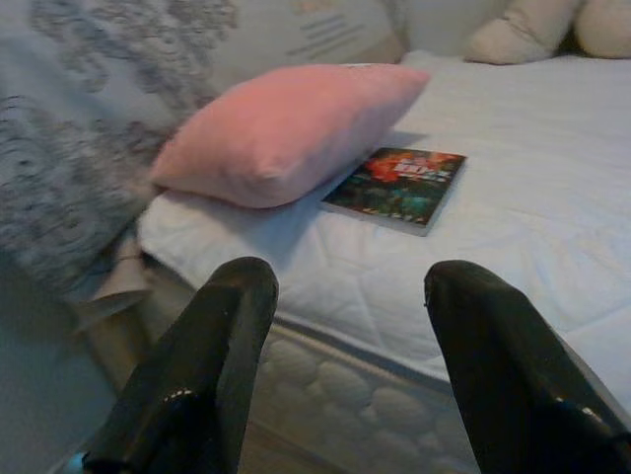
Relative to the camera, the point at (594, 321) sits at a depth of 33 centimetres.
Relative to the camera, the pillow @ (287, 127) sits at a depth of 46 centimetres.
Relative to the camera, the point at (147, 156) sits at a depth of 60 centimetres.
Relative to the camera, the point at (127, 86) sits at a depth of 58 centimetres.
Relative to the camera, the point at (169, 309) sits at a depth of 58 centimetres.
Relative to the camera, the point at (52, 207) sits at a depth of 50 centimetres.
